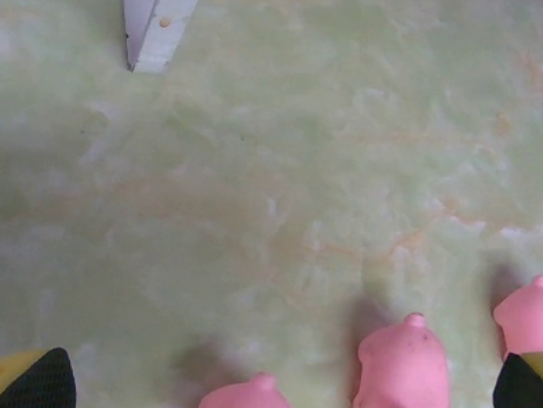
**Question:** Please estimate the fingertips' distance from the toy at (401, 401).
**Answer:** ~9.7 centimetres

